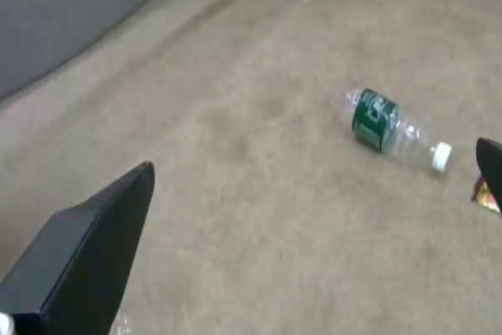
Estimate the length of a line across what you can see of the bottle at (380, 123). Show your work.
Actual size: about 18.0 cm
Edge pixels: (343, 102), (447, 161)
Size in pixels = sqrt((447 - 343)^2 + (161 - 102)^2) = 120 px
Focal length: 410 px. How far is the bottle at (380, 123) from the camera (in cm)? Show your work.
Depth = focal length * actual size / size in pixels = 410 * 18.0 / 120 = 61.5 cm
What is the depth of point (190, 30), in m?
0.939
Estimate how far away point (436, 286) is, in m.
0.488
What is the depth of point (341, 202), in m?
0.581
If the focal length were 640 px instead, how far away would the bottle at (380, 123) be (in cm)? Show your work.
Depth = focal length * actual size / size in pixels = 640 * 18.0 / 120 = 96.0 cm
